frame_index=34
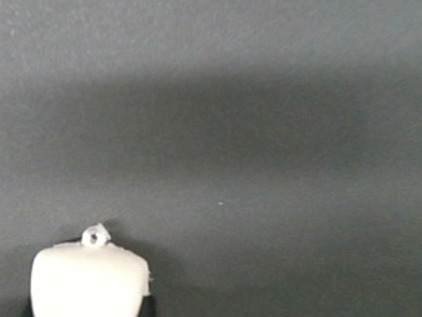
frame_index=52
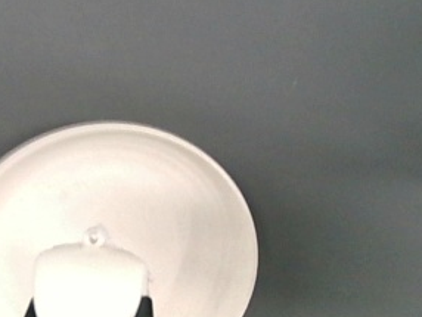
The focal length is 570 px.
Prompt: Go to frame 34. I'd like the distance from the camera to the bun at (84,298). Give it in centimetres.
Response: 13.9 centimeters.

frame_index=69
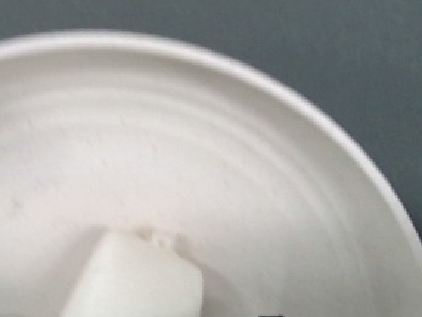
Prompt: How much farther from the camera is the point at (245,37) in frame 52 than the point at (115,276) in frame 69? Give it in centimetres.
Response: 21.1 centimeters.

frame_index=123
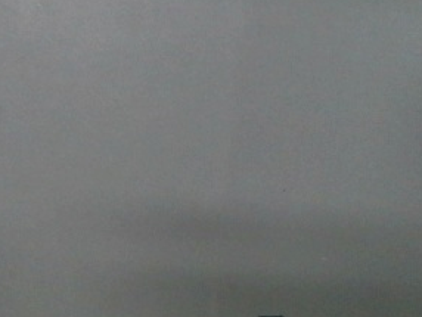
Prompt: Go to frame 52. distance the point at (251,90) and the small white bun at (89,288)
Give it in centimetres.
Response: 27.1 centimeters.

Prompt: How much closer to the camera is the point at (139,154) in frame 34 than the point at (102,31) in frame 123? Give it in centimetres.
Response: 39.6 centimeters.

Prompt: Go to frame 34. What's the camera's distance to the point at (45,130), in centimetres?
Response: 16.0 centimeters.

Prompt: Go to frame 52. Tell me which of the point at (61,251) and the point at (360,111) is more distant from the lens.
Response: The point at (360,111).

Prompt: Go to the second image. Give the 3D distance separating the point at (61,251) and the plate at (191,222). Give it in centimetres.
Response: 25.7 centimeters.

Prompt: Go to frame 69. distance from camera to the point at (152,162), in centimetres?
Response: 17.7 centimeters.

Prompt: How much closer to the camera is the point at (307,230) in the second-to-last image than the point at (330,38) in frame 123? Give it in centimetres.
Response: 40.4 centimeters.

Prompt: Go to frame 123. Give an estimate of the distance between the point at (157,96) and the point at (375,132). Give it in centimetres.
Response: 22.5 centimeters.

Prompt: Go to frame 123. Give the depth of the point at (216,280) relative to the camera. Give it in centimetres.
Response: 61.7 centimeters.

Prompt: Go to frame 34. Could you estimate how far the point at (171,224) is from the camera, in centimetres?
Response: 17.0 centimeters.

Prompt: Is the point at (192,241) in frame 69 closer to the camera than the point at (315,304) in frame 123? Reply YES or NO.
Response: YES.

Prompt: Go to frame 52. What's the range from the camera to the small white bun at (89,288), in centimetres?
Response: 13.9 centimeters.

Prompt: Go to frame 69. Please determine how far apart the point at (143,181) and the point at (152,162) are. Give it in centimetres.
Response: 0.7 centimeters.

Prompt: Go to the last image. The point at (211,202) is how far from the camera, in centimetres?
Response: 60.3 centimeters.

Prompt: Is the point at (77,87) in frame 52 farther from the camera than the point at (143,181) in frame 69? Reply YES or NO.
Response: YES.

